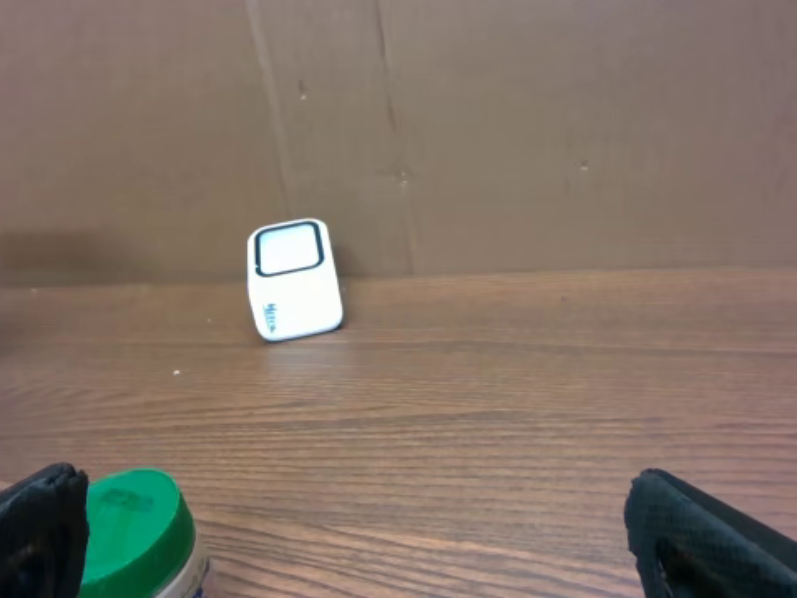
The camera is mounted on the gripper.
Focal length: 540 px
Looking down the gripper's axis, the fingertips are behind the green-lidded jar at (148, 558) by 8.6 cm.
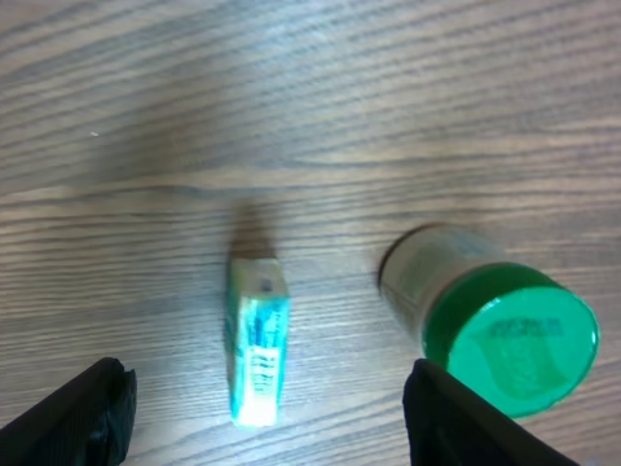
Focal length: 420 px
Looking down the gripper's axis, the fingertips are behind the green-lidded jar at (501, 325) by 6.7 cm.
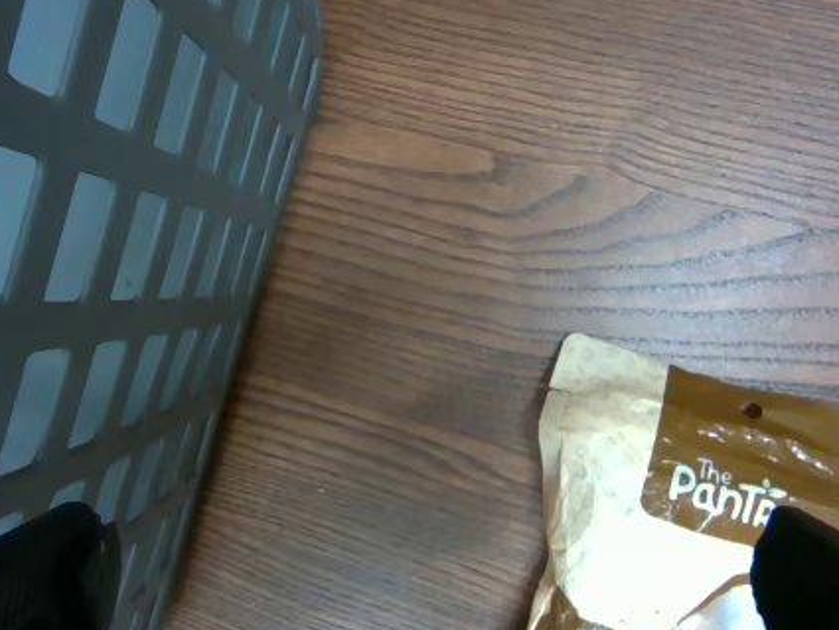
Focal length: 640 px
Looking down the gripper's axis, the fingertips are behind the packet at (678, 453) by 12.3 cm.
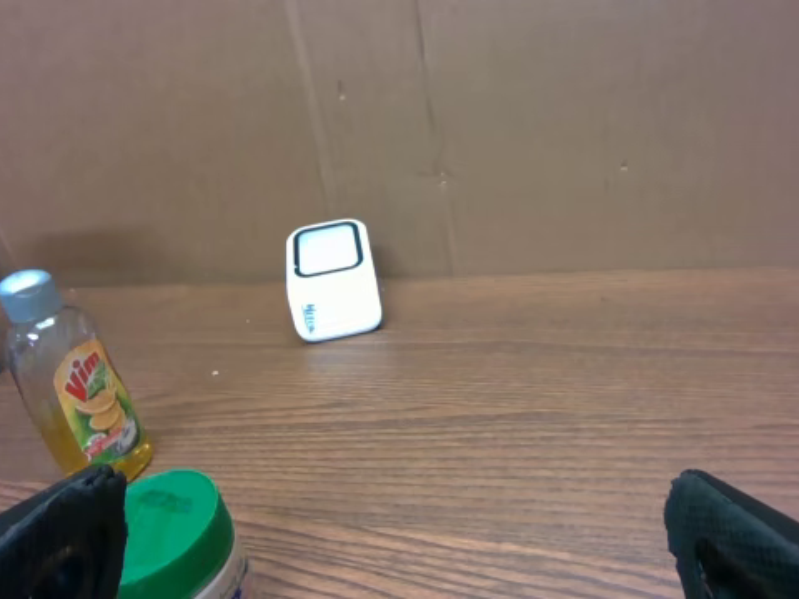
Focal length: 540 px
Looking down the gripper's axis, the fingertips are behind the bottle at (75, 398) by 23.2 cm.
